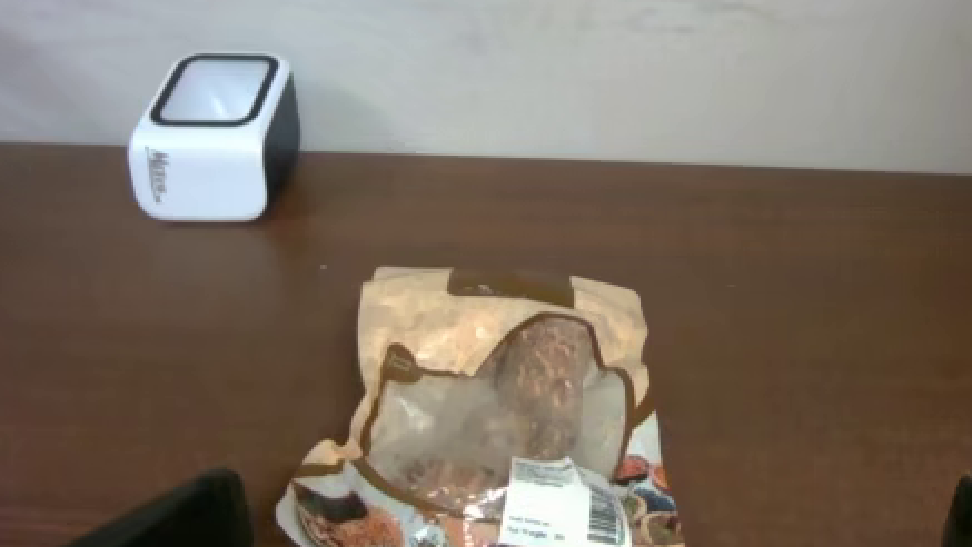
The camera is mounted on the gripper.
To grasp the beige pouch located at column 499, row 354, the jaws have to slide left.
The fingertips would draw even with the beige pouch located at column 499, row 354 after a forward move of 219 mm.
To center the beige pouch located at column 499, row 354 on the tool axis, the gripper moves 47 mm to the left and 119 mm down.
